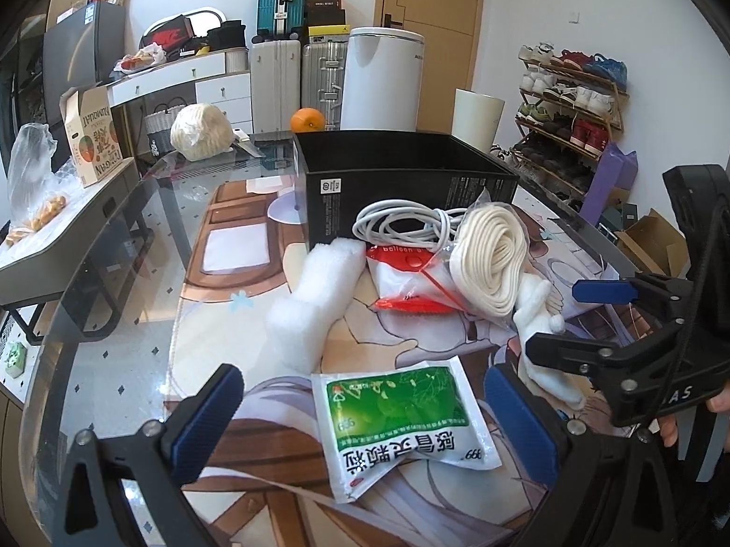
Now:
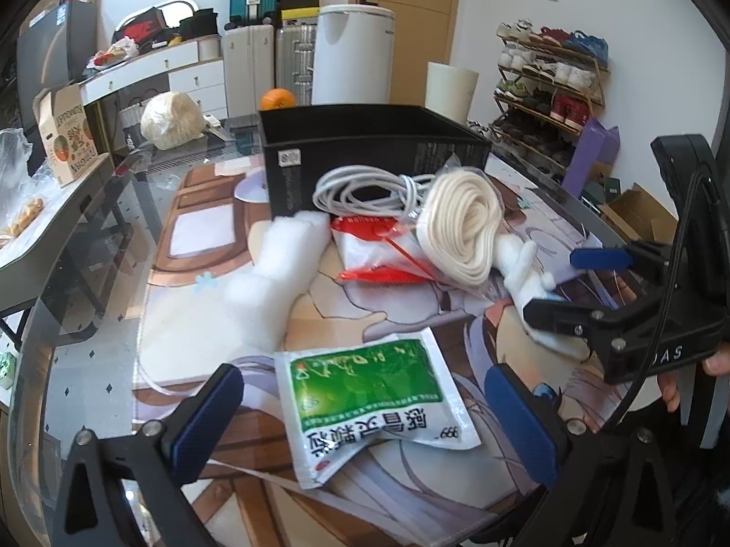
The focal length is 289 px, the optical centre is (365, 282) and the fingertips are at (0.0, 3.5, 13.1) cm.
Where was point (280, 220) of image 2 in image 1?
[321, 247]
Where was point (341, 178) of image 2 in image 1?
[381, 211]
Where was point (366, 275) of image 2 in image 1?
[400, 305]
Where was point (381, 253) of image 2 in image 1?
[415, 284]
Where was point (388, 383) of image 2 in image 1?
[419, 407]
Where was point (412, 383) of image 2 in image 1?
[441, 407]
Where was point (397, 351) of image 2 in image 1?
[427, 377]
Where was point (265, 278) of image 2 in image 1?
[308, 304]
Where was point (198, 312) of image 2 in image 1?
[234, 331]
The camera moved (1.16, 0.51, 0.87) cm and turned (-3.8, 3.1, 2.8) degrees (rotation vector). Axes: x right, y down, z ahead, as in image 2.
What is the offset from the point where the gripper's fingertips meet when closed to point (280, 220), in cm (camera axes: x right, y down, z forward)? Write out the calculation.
Match in image 1: (321, 247)
Lens distortion: too large to triangulate
Depth by eye: about 15.8 cm
Right of the camera: about -4.8 cm
Down from the camera: about -3.6 cm
From the fingertips = (right, down, depth) - fingertips = (-4.8, -3.6, 15.8) - (0.0, 3.5, 13.1) = (-4.8, -7.1, 2.7) cm
Is that point where the fingertips would close? no
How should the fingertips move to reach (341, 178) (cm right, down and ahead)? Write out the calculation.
Match in image 1: (381, 211)
Lens distortion: too large to triangulate
Depth by eye: about 15.3 cm
Right of the camera: about -1.3 cm
Down from the camera: about -5.8 cm
From the fingertips = (right, down, depth) - fingertips = (-1.3, -5.8, 15.3) - (0.0, 3.5, 13.1) = (-1.3, -9.3, 2.2) cm
Is that point where the fingertips would close? no
